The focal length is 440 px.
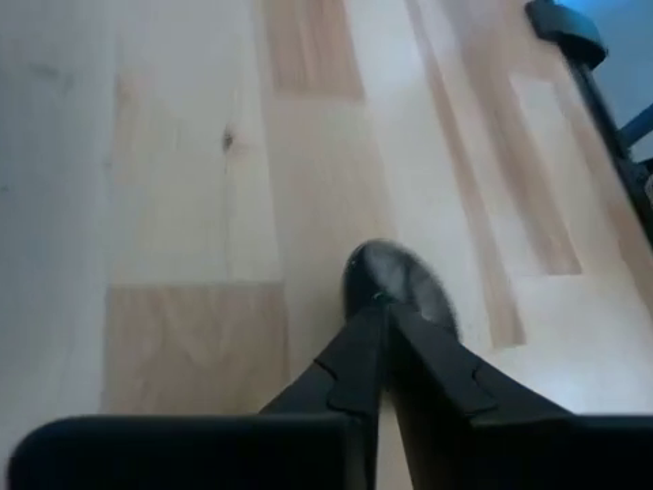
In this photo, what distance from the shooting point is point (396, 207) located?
15.8cm

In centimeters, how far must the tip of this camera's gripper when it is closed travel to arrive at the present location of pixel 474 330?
5.2

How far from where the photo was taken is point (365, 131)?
169mm

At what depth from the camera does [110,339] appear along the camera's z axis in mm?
108

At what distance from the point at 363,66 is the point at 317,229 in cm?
8.4

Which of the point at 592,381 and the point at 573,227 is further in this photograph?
the point at 573,227

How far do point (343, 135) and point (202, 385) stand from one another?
0.10 m

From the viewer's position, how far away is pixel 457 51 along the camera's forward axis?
214mm

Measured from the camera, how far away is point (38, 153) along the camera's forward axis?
0.12m

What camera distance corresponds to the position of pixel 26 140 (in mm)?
122

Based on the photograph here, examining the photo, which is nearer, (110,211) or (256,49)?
(110,211)

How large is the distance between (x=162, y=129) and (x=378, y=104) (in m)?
0.09

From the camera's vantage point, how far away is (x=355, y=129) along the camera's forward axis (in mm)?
167

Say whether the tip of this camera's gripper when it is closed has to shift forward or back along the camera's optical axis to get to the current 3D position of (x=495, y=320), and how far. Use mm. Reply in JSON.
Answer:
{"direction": "forward", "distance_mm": 44}

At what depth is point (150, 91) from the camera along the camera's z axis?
142mm

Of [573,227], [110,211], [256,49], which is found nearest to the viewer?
[110,211]

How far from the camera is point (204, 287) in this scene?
12.2cm

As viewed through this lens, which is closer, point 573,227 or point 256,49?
point 256,49

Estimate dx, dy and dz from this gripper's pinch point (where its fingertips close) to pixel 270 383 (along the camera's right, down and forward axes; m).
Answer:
(-0.030, 0.016, 0.008)

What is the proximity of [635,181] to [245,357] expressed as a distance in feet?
0.70

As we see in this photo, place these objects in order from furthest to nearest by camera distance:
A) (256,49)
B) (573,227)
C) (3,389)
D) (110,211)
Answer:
1. (573,227)
2. (256,49)
3. (110,211)
4. (3,389)

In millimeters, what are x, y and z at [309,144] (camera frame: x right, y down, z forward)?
(-6, -35, 156)

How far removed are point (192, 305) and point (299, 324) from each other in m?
0.03

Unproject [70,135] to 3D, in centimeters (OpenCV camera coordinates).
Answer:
(-7.2, -3.1, 12.7)

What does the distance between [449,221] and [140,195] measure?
4.16 inches

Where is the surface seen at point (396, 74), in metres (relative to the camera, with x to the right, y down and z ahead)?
(0.030, -0.074, 0.190)

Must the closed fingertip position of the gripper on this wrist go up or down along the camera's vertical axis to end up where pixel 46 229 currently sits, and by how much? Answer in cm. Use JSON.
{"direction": "up", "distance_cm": 2.4}
